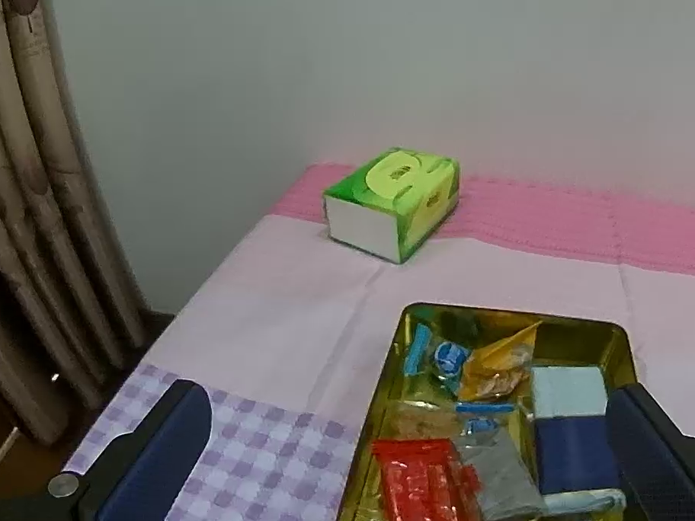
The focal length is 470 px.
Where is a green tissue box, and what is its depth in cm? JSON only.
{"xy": [394, 201], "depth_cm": 45.8}
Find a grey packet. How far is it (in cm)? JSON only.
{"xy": [501, 475], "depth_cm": 23.2}
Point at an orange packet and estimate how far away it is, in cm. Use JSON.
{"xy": [501, 365], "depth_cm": 32.0}
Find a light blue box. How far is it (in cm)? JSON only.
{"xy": [565, 391], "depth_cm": 30.2}
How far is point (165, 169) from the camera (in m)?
0.750
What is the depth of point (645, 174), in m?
0.550
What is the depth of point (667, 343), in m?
0.373
